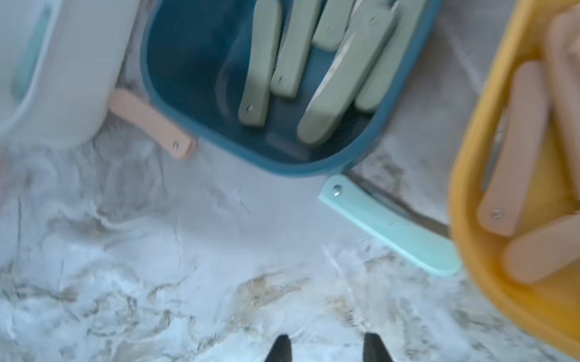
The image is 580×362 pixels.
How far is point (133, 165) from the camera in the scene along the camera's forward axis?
27.7cm

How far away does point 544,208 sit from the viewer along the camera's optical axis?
0.494 ft

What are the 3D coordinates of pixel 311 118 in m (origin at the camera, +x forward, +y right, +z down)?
(0.195, 0.016, -0.038)

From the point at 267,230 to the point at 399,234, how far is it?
3.72 inches

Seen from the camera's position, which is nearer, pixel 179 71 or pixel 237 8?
pixel 179 71

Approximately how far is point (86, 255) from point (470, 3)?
0.357 metres

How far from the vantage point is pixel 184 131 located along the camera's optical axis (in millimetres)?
253

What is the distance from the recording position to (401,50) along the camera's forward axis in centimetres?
18.5

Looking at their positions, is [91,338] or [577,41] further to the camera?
[91,338]

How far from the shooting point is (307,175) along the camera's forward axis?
0.146m

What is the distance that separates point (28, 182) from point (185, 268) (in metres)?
0.200

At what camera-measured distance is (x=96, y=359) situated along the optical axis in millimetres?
263

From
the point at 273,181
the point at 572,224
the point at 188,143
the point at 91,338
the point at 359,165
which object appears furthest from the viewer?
the point at 91,338

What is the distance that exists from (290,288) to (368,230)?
0.221ft

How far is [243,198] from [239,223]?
0.71 inches

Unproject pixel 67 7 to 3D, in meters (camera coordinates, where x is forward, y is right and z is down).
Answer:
(0.238, -0.158, -0.117)

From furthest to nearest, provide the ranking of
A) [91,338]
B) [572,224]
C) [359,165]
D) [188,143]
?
1. [91,338]
2. [188,143]
3. [359,165]
4. [572,224]

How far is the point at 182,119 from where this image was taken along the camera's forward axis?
17.8cm

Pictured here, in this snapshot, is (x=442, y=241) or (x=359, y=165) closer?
(x=442, y=241)

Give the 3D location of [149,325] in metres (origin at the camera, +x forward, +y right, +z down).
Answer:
(0.247, -0.107, 0.106)

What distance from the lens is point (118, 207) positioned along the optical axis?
27.7 centimetres

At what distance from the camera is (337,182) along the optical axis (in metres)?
0.196

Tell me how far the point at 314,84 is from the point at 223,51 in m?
0.079
